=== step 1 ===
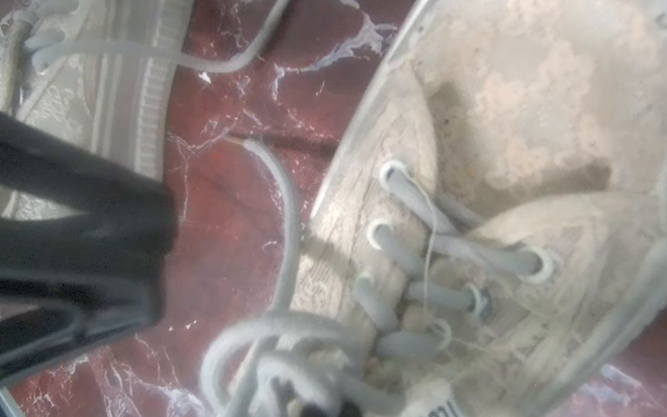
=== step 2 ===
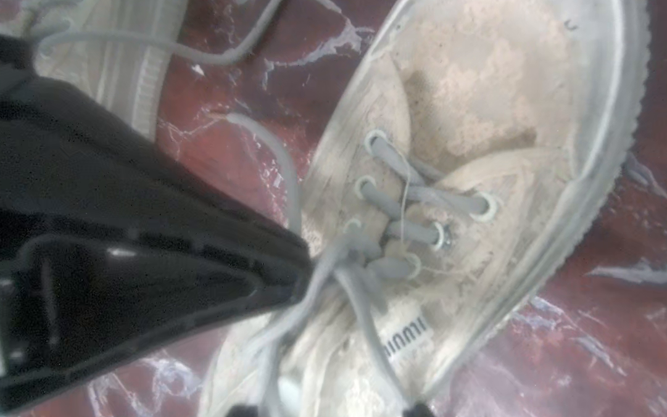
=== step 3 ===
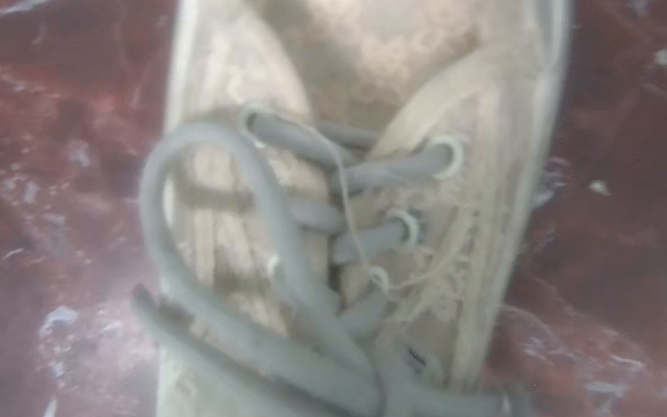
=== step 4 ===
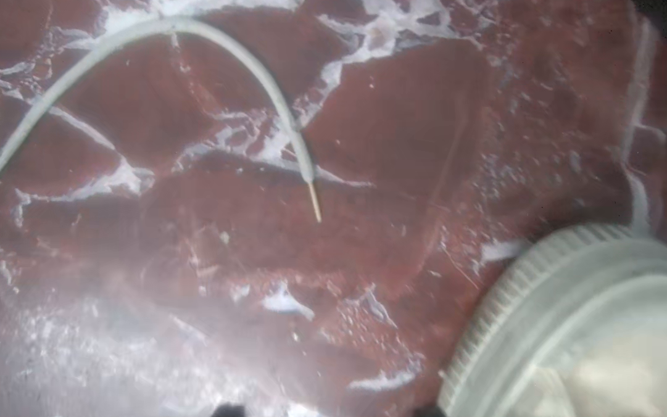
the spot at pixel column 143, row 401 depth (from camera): 204 millimeters
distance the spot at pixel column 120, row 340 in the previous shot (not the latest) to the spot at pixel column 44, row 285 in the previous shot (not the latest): 34 millimeters
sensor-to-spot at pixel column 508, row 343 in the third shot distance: 143 millimeters
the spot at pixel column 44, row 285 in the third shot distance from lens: 150 millimeters
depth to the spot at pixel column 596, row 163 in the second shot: 126 millimeters
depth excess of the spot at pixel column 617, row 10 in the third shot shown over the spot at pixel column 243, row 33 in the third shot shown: 31 millimeters
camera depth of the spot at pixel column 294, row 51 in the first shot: 192 millimeters
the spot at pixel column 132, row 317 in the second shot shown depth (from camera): 112 millimeters
